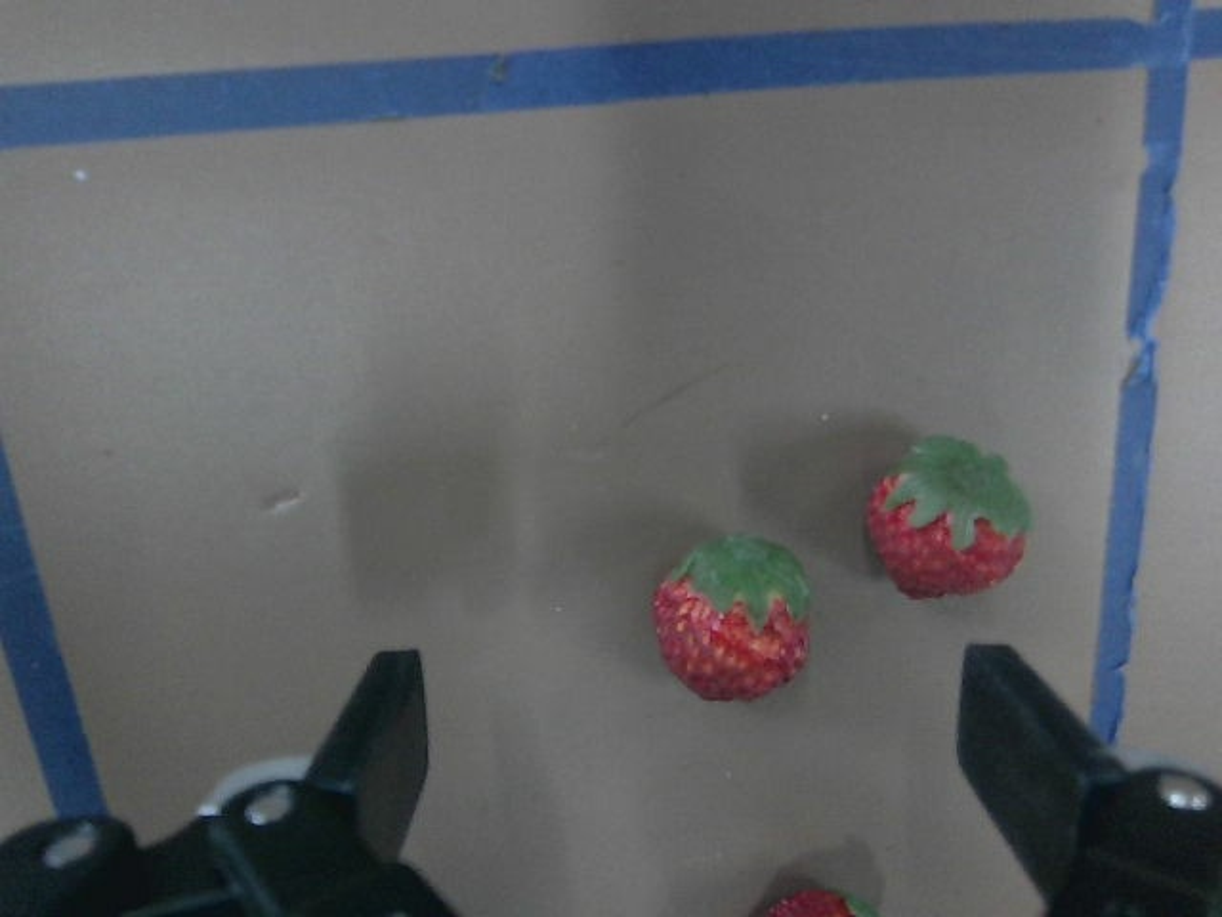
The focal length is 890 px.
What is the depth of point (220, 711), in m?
0.181
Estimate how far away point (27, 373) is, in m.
0.157
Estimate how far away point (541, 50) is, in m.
0.159
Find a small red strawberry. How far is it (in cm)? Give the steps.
Location: (732, 602)
Edges: (731, 537), (731, 698)
Apparent span = 698 - 537 = 161 px
Real span ~ 3.2 cm
Depth = focal length * real span / apparent span = 890 * 3.2 / 161 = 17.7 cm
